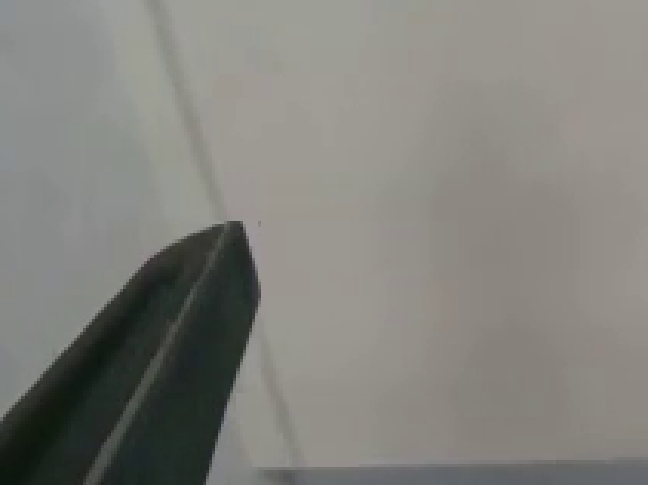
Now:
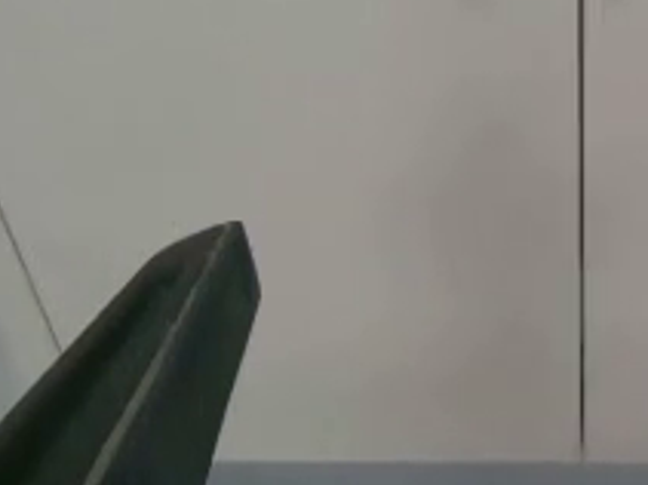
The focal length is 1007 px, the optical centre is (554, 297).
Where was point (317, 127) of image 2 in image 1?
[552, 119]
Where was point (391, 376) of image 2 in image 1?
[592, 370]
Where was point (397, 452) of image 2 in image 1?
[588, 448]
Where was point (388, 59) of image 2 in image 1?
[633, 49]
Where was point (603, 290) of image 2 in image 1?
out of view
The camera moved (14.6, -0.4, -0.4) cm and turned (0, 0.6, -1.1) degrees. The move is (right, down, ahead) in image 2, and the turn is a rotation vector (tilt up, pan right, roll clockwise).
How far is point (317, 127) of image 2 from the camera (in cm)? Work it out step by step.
In image 1: (552, 119)
Lens distortion: small
Corrected for the turn = (552, 119) rotated by (0, -0.6, 1.1) degrees = (545, 119)
Shift in x = 545 - 317 = 228 px
Pixels from centre = 545 - 554 = -9 px
Depth = (focal length * move right - pixels from centre * move ahead) / shift = (1007 * 14.6 - (-9) * (-0.4)) / 228 = (14702.2 - 3.6) / 228 = 14698.6 / 228 = 64.5 cm
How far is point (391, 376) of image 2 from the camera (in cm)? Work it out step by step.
In image 1: (592, 370)
Lens distortion: small
Corrected for the turn = (592, 370) rotated by (0, -0.6, 1.1) degrees = (580, 371)
Shift in x = 580 - 391 = 189 px
Pixels from centre = 580 - 554 = 26 px
Depth = (focal length * move right - pixels from centre * move ahead) / shift = (1007 * 14.6 - 26 * (-0.4)) / 189 = (14702.2 - (-10.4)) / 189 = 14712.6 / 189 = 77.8 cm
